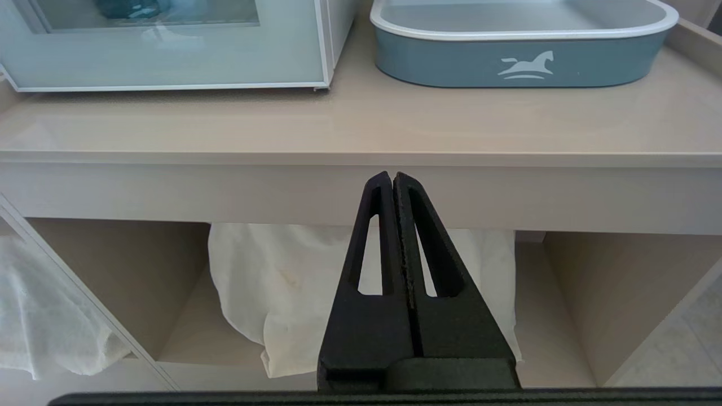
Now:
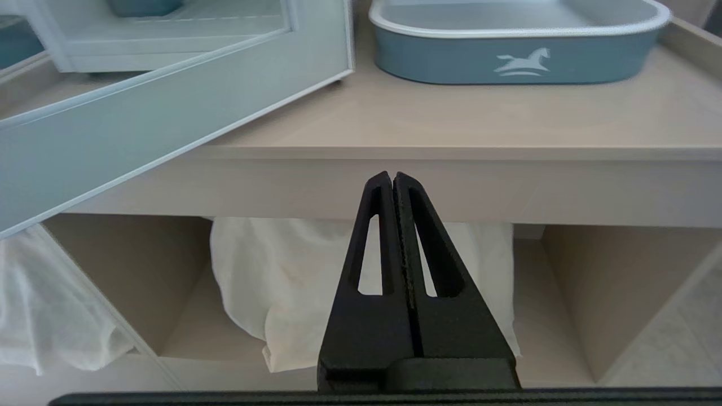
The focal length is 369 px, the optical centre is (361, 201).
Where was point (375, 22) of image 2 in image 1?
[375, 23]
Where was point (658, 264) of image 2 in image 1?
[664, 270]
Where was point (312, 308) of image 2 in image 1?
[311, 312]
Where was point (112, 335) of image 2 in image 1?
[109, 340]
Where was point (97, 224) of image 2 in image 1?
[92, 228]
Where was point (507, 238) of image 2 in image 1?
[509, 243]
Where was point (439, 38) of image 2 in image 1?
[441, 40]
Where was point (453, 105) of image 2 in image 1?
[455, 109]
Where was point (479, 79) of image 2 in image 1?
[482, 82]
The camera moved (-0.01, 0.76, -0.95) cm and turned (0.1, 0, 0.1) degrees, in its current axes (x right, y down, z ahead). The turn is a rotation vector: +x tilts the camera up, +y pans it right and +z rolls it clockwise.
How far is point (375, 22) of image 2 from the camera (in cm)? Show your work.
Same point in image 1: (375, 23)
Lens distortion: small
Corrected for the turn = (375, 23) rotated by (-0.1, 0, -0.1) degrees = (375, 24)
Shift in y = 24 - 22 = 2 px, too small to triangulate
Estimated depth ≈ 42.2 cm
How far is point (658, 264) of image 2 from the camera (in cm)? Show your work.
Same point in image 1: (664, 270)
Lens distortion: small
Corrected for the turn = (664, 270) rotated by (-0.1, 0, -0.1) degrees = (664, 270)
Shift in x = 664 - 658 = 6 px, too small to triangulate
Estimated depth ≈ 49.0 cm
